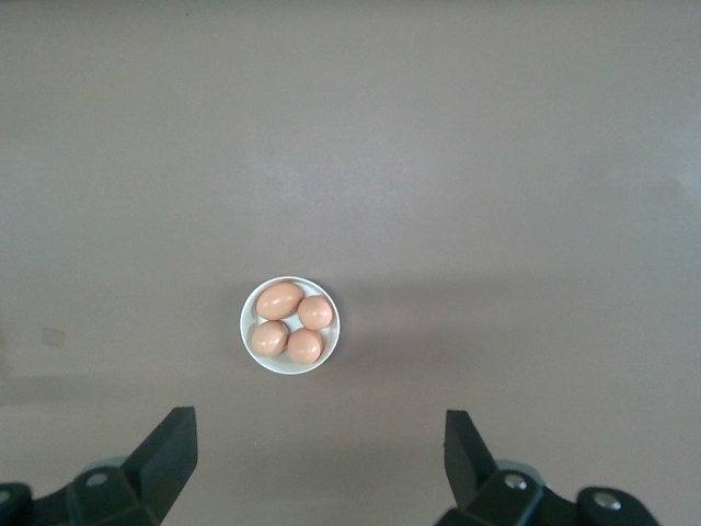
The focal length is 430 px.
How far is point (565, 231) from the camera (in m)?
0.536
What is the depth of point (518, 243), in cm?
53.8
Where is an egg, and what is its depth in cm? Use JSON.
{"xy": [278, 301], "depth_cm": 50.7}
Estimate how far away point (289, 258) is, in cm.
54.3
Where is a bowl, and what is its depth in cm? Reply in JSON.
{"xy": [280, 364], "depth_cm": 51.4}
